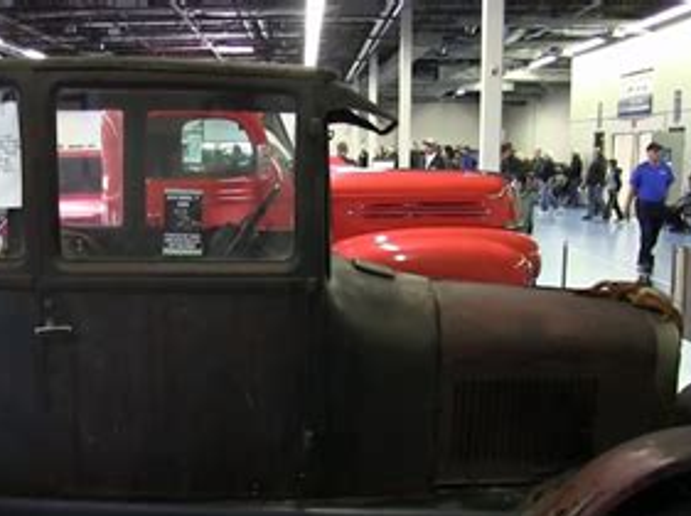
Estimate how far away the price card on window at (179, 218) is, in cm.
255.3
